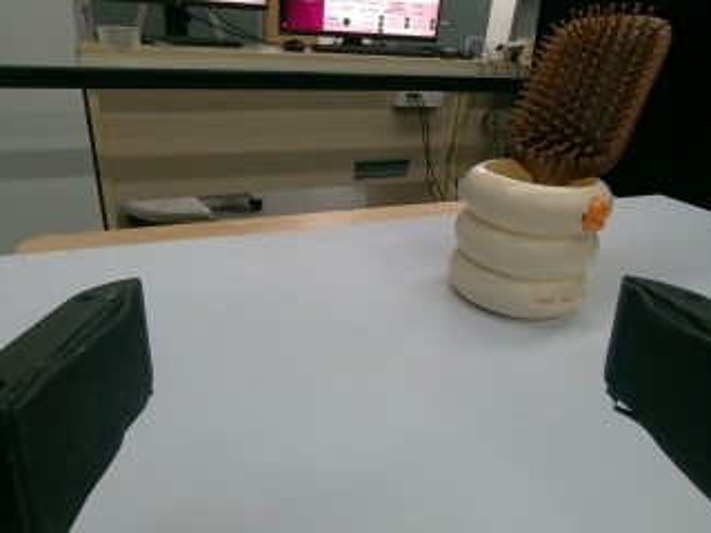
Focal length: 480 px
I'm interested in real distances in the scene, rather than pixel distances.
Give an estimate of the distance between point x=369, y=216 and point x=107, y=336. Round it. Reply in plain English.
It comes to 52 centimetres.

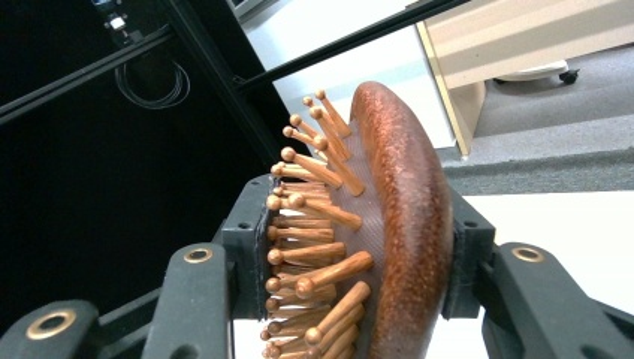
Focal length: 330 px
Give an estimate of the distance between point x=388, y=171 and point x=281, y=268. Round it. Reply in plain English.
It comes to 4 centimetres.

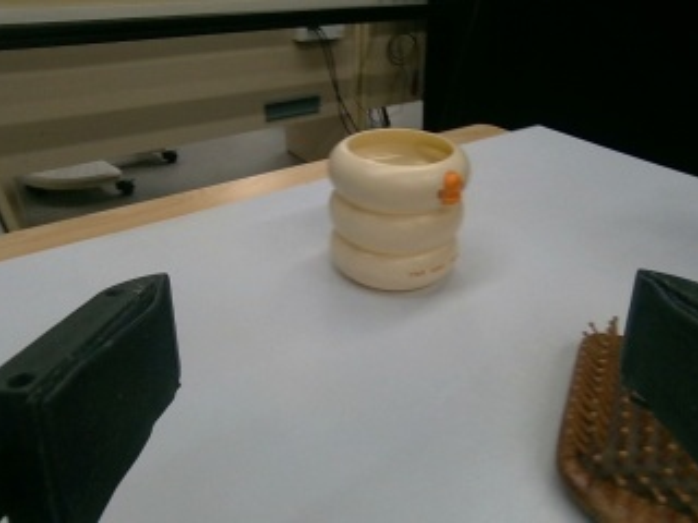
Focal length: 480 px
Give an estimate of the distance between point x=134, y=232 and point x=77, y=410. Round it. Reply in plain English.
It comes to 40 centimetres.

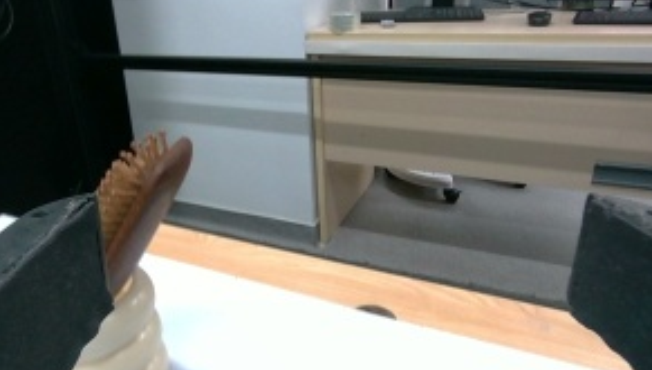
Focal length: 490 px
Give an estimate of the distance between point x=491, y=34 and point x=236, y=169. Round it. Reply in plain English.
It comes to 94 centimetres.

